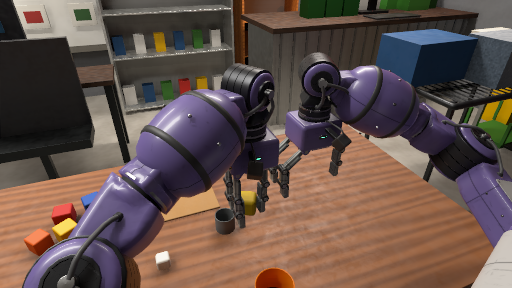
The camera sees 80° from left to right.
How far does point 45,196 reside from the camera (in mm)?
1206

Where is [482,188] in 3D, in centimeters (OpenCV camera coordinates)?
(39.9, 7.8, 53.7)

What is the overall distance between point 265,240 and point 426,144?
0.613m

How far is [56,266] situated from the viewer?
0.971 feet

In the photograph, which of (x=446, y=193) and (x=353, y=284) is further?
(x=446, y=193)

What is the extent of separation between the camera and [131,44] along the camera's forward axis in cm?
358.5

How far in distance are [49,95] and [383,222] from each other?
2.218m

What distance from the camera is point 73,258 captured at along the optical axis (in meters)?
0.291

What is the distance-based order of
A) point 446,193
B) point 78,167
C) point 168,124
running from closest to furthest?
point 168,124, point 446,193, point 78,167

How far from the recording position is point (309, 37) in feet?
9.946

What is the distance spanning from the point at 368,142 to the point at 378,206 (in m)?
0.488

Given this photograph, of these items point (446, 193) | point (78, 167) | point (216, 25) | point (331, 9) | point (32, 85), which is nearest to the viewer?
point (32, 85)

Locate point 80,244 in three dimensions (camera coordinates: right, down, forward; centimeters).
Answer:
(-18.0, 10.3, 31.2)

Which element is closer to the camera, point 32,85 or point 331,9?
point 32,85

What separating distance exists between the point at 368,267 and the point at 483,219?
0.477 meters

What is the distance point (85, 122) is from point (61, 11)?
1.937 metres

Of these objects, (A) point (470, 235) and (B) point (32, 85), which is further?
(B) point (32, 85)

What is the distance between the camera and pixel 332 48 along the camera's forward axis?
10.471ft

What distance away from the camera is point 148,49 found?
364.3 cm

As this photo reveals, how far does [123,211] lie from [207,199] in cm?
84.9

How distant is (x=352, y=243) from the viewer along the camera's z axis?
1.011m

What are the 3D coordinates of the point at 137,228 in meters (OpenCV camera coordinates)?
(-0.132, 0.094, 0.339)

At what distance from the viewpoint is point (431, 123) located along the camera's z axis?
0.576 m
